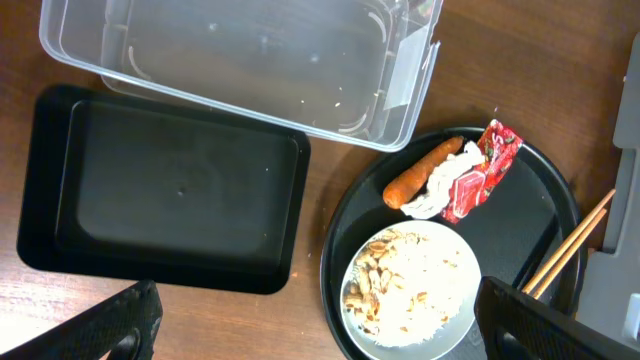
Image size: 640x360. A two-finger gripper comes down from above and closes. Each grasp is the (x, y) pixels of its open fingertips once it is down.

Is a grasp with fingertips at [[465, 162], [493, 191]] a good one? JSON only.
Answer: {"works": false, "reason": "finger_hits_object"}

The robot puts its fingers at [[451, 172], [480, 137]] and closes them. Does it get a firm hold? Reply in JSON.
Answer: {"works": false, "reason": "slips"}

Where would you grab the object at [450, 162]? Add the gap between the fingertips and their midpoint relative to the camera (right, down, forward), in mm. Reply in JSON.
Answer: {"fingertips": [[450, 137], [476, 175]], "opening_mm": 59, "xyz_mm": [173, -30, 392]}

